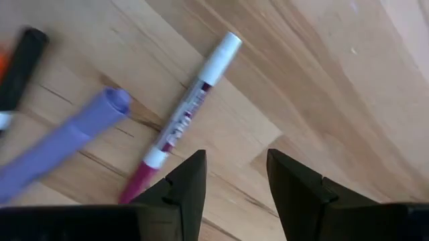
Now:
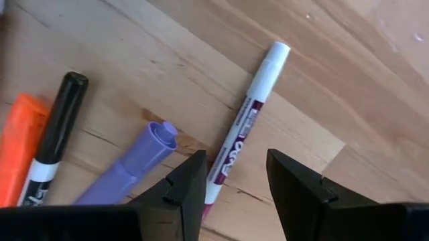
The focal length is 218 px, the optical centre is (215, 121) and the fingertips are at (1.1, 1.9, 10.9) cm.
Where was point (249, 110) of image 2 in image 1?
[198, 90]
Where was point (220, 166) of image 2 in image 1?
[165, 135]
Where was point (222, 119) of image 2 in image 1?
[173, 94]
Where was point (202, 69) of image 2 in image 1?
[161, 45]
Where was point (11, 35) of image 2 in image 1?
out of view
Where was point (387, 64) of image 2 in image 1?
[325, 68]
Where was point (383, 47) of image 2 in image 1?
[324, 53]
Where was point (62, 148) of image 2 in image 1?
[17, 99]
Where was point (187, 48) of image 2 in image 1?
[148, 23]
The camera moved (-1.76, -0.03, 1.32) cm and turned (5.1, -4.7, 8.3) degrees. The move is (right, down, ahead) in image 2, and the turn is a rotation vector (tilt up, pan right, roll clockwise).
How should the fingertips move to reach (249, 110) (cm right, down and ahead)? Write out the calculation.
Same point in image 1: (198, 90)
Lens distortion: small
With the camera's turn undone = (198, 90) rotated by (-5.1, 4.7, -8.3) degrees = (213, 111)
Disparity in x = 213 - 249 = -36 px
Pixels from centre = 213 - 215 = -2 px
Depth = (focal length * move right - pixels from centre * move ahead) / disparity = (218 * (-1.76) - (-2) * 1.32) / (-36) = (-383.68 - (-2.64)) / (-36) = -381.04 / (-36) = 10.6 cm
Right of the camera = (x - centre x) * depth / focal length = (249 - 215) * 10.6 / 218 = 1.7 cm
Down from the camera = (y - centre y) * depth / focal length = (110 - 121) * 10.6 / 218 = -0.5 cm
Offset = (right, down, depth) - fingertips = (1.7, -0.5, 10.6) - (1.1, 1.9, 10.9) = (0.6, -2.4, -0.3) cm
Between the fingers? no
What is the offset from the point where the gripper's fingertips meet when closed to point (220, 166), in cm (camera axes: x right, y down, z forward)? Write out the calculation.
Same point in image 1: (165, 135)
Lens distortion: small
With the camera's turn undone = (165, 135) rotated by (-5.1, 4.7, -8.3) degrees = (187, 160)
Disparity in x = 187 - 220 = -33 px
Pixels from centre = 187 - 215 = -28 px
Depth = (focal length * move right - pixels from centre * move ahead) / disparity = (218 * (-1.76) - (-28) * 1.32) / (-33) = (-383.68 - (-36.96)) / (-33) = -346.72 / (-33) = 10.5 cm
Right of the camera = (x - centre x) * depth / focal length = (220 - 215) * 10.5 / 218 = 0.2 cm
Down from the camera = (y - centre y) * depth / focal length = (166 - 121) * 10.5 / 218 = 2.2 cm
Offset = (right, down, depth) - fingertips = (0.2, 2.2, 10.5) - (1.1, 1.9, 10.9) = (-0.9, 0.3, -0.4) cm
Between the fingers? yes
